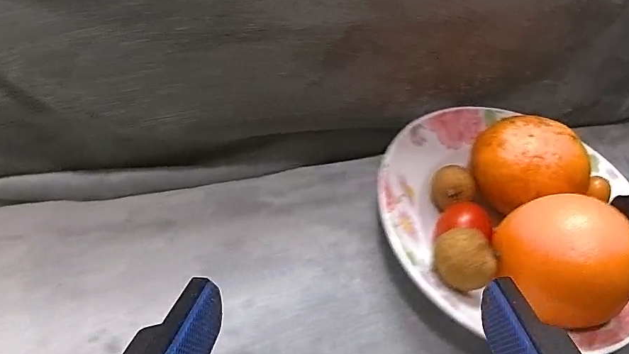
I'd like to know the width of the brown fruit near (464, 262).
1.0 in
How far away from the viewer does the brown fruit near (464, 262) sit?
7.1 in
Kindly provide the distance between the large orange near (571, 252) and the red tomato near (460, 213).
2.5 in
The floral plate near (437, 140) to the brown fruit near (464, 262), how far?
4.0 in
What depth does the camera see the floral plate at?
10.3 in
